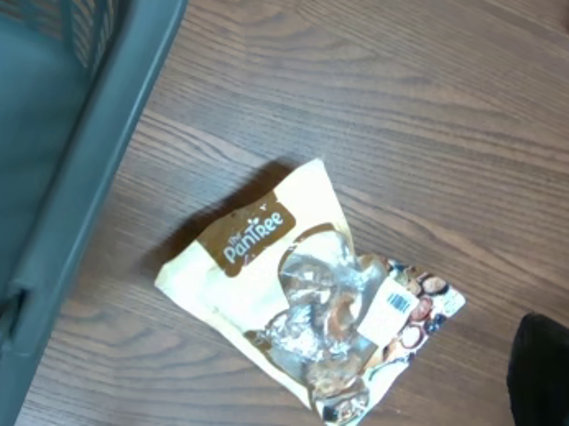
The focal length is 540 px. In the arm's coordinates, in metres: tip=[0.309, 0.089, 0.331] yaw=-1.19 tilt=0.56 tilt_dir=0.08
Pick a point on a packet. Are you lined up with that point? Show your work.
Packet: pixel (326, 311)
Spot straight below the gripper: (142, 228)
Gap right in the image ≈ 0.142 m
Gap up in the image ≈ -0.062 m
Image right, in the arm's axes = (cos(yaw), sin(yaw)) = (cos(-1.19), sin(-1.19)) = (0.372, -0.928)
Image up, in the arm's axes = (-sin(yaw), cos(yaw)) = (0.928, 0.372)
Move = gap right × image right + gap up × image up = 0.142 × (0.372, -0.928) + (-0.062) × (0.928, 0.372) = (-0.005, -0.155) m
New position = tip + move = (0.309, 0.089) + (-0.005, -0.155) = (0.304, -0.066) m
Length of the move = √((-0.005)² + (-0.155)²) = 0.155 m
Lined up (within 0.02 m)? 0.155 ≥ 0.02, so no
